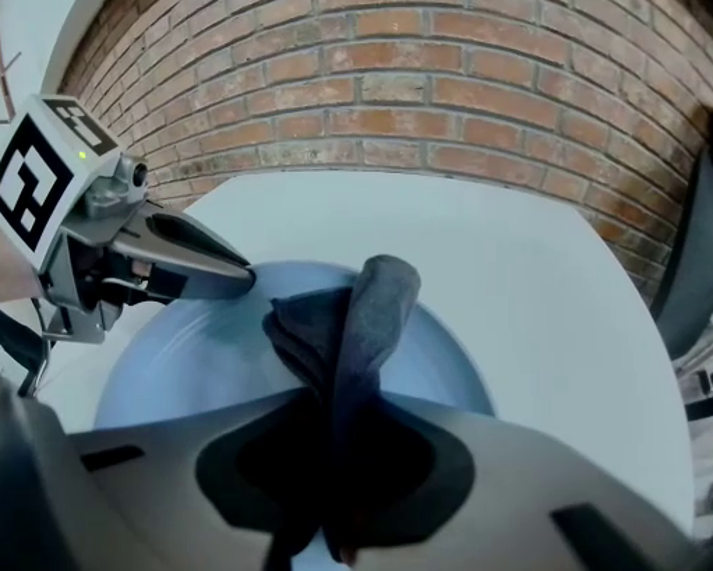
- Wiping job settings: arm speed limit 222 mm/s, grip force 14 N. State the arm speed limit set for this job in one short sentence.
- The arm speed limit is 222 mm/s.
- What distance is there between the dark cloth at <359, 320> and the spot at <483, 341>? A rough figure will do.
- approx. 117 mm
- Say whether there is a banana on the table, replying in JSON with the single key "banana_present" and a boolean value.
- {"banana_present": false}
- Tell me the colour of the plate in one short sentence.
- The plate is light blue.
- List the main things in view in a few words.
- Grippers, cloth, plate, table, brick wall
